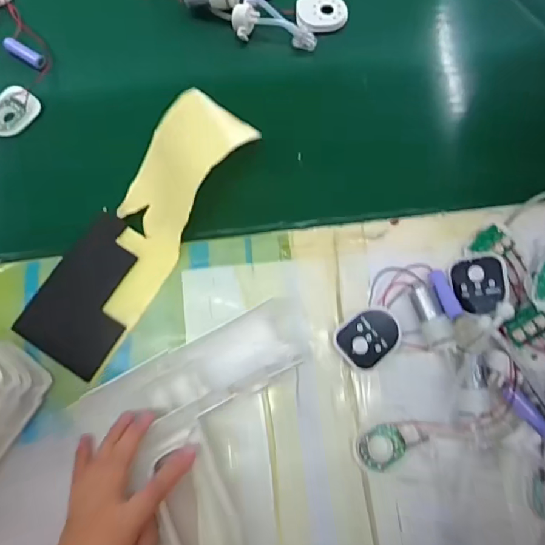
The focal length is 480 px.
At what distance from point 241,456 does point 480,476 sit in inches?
7.90

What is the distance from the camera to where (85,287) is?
45.6cm

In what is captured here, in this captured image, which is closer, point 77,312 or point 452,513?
point 452,513

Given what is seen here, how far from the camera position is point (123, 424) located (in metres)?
0.404

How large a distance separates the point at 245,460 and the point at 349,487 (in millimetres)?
93

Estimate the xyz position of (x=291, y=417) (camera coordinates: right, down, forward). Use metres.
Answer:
(0.016, 0.129, 0.427)

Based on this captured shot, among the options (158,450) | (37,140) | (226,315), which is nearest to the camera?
(158,450)

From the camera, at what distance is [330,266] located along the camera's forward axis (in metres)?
0.458

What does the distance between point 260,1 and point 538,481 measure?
55.3cm

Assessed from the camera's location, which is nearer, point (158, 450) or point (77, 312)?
point (158, 450)

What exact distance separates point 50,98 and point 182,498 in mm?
560

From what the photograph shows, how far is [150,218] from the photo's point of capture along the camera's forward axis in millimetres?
483

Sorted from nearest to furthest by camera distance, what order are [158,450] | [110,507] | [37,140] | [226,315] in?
[110,507] < [158,450] < [226,315] < [37,140]

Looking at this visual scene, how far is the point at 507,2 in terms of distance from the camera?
0.570 meters

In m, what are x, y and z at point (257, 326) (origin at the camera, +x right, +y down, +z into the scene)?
(-0.014, 0.047, 0.423)

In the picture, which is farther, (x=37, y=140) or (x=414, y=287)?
(x=37, y=140)

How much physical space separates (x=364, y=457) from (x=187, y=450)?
0.150m

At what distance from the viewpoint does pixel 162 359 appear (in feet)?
1.365

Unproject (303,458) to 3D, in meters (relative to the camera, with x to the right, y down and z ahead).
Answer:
(0.027, 0.162, 0.419)

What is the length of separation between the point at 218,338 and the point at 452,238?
23.8cm

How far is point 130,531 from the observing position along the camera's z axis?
14.25 inches

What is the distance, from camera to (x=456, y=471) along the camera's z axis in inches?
15.81

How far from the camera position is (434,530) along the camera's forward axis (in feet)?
1.306
